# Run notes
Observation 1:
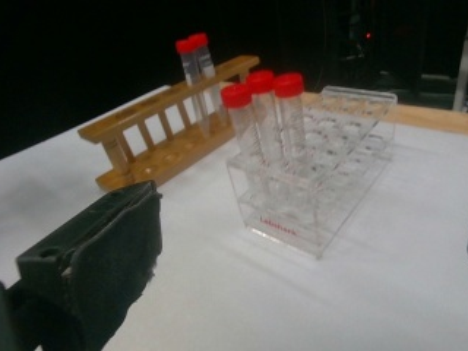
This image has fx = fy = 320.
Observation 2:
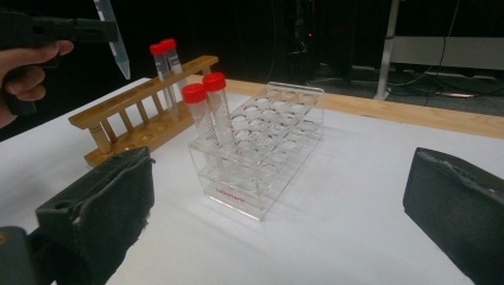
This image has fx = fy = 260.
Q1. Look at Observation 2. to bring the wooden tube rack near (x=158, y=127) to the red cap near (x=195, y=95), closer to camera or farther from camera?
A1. Closer.

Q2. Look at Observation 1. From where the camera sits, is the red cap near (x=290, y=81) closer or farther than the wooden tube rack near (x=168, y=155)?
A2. Closer.

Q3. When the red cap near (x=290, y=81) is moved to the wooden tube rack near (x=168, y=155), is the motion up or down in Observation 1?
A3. Down.

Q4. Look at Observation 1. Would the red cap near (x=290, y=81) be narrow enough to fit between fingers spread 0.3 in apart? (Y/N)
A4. N.

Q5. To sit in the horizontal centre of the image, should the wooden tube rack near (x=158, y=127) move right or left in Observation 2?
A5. Right.

